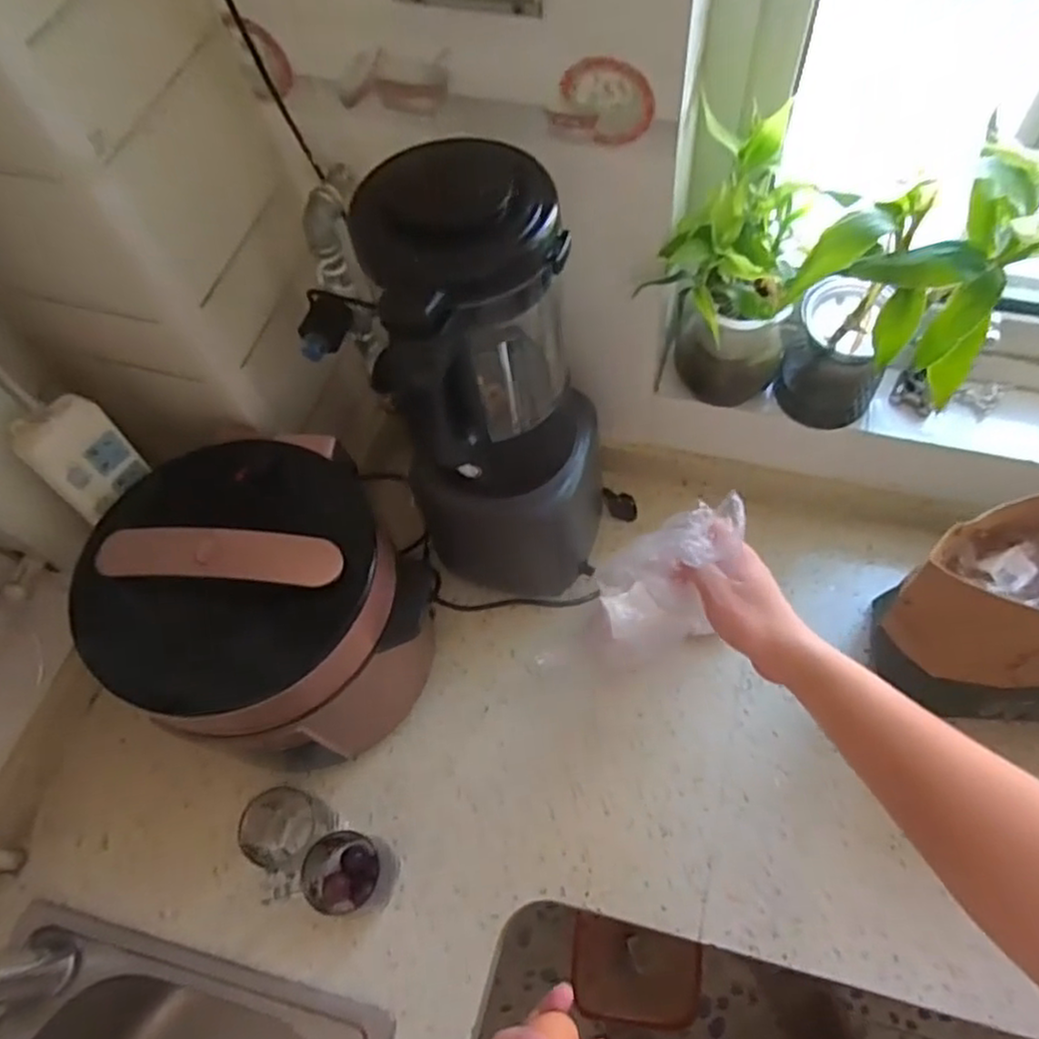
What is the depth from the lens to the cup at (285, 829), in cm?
71.4
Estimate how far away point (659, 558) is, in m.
0.540
